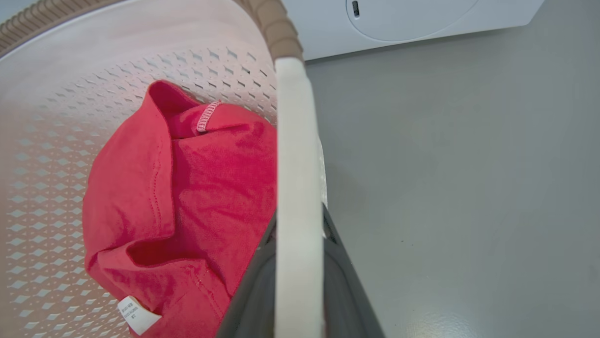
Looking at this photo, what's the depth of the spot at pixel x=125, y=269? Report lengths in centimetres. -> Maybe 14.7 cm.
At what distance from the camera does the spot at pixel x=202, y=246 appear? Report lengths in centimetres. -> Maybe 16.1 cm.
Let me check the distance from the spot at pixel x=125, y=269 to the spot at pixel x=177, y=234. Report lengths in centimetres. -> Close to 3.6 cm.
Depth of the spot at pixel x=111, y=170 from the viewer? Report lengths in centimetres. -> Roughly 16.3 cm.
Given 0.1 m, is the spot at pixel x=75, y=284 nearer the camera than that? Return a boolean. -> False
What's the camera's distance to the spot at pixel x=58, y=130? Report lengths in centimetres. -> Maybe 19.2 cm.
